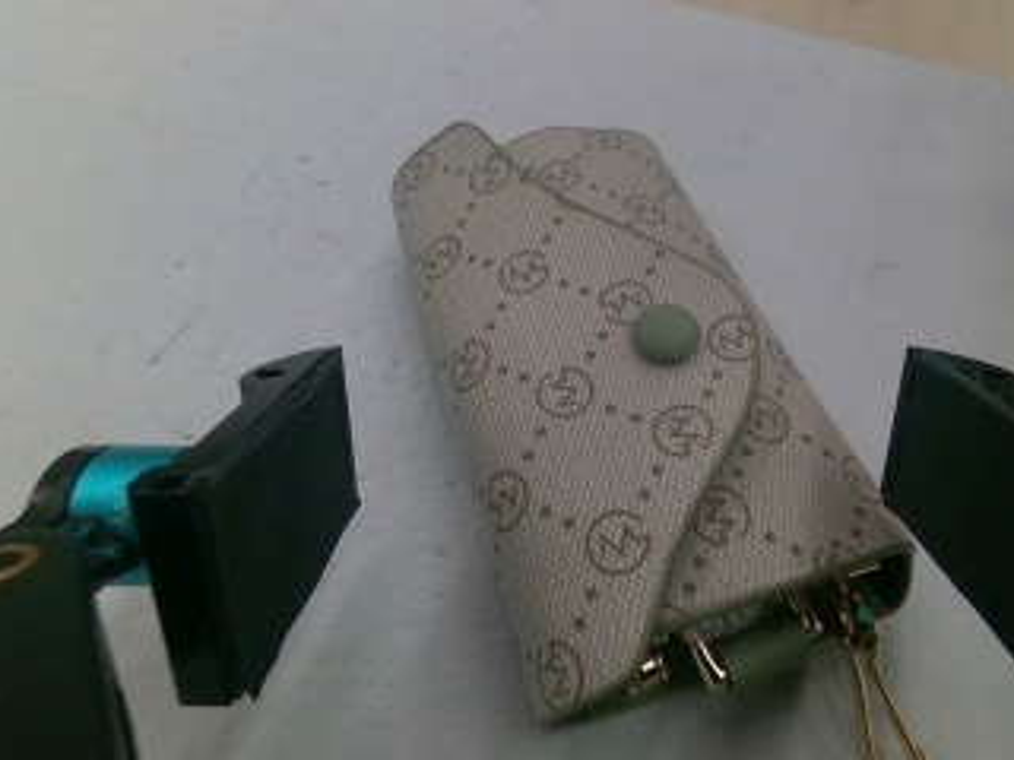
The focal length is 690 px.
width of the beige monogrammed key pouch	5 cm
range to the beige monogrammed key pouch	9 cm
